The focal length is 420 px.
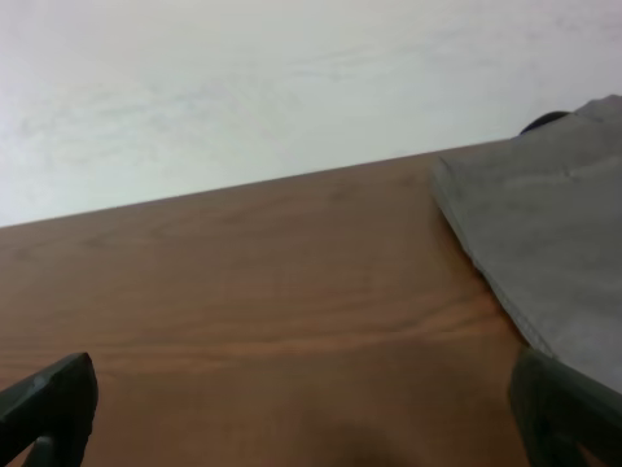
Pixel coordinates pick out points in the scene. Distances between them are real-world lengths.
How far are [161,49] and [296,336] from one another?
0.387 meters

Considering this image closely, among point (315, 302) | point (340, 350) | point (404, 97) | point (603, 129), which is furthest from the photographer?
point (404, 97)

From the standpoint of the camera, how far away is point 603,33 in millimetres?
517

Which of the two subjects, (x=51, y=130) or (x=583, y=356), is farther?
(x=51, y=130)

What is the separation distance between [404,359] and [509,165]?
26.0cm

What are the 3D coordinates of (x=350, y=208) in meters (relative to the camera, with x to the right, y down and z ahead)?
(0.047, -0.030, 0.503)

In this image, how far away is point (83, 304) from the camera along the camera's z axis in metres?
0.439

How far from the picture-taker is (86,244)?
0.556m

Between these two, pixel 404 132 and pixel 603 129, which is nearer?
pixel 603 129

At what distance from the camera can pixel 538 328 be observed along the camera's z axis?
29.8 centimetres

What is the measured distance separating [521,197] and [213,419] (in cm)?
33.3

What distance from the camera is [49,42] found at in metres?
0.503

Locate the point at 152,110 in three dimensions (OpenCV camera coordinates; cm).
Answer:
(-20.8, -16.1, 54.3)

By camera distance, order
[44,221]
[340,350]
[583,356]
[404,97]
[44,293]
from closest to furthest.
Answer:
[583,356]
[340,350]
[44,293]
[404,97]
[44,221]

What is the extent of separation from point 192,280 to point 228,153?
21.2 centimetres

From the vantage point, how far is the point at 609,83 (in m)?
0.546

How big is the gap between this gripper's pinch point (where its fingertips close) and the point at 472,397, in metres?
0.211

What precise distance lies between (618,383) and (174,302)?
1.161ft

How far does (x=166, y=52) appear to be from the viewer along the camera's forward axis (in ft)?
1.660

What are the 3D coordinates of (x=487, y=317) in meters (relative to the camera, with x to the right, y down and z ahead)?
(0.133, 0.063, 0.320)

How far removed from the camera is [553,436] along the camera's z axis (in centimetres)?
8.1

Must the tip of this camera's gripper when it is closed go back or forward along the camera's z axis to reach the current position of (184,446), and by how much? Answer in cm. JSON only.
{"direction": "forward", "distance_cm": 17.9}

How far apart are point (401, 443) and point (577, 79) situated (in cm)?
52.4

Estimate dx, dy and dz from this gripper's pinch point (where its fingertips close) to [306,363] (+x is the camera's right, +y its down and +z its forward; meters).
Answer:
(-0.001, 0.063, 0.220)

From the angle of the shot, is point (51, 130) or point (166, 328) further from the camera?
point (51, 130)

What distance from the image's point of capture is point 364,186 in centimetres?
54.6

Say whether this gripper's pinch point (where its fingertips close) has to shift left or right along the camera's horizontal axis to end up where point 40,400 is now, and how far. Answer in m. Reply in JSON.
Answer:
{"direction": "left", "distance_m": 0.048}
